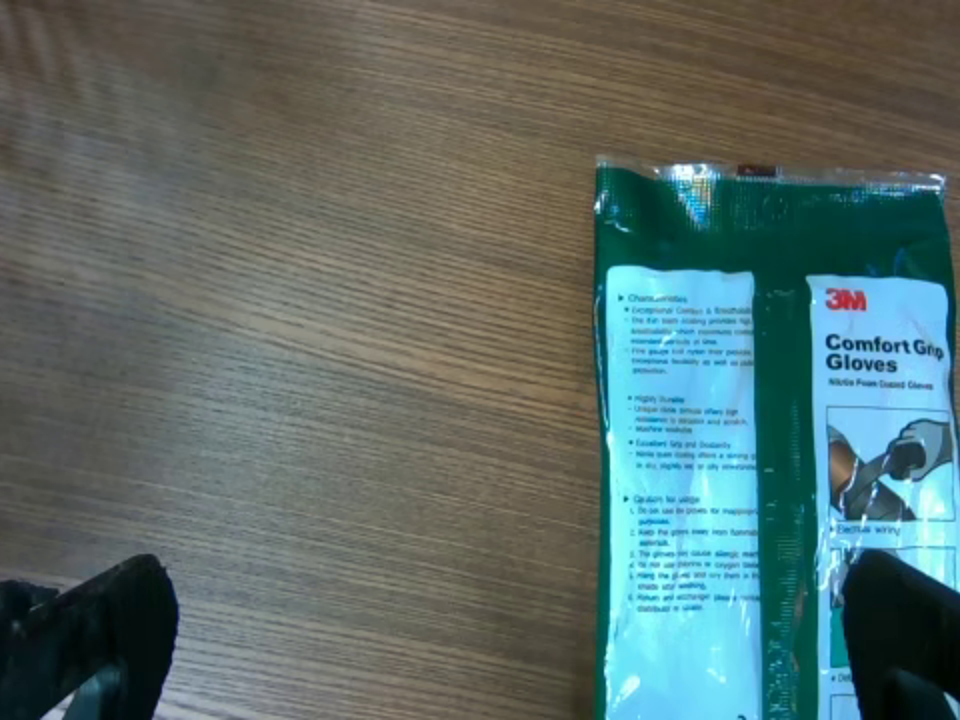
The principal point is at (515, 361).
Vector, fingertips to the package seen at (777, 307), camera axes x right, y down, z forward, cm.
(9.4, -5.3, 13.5)
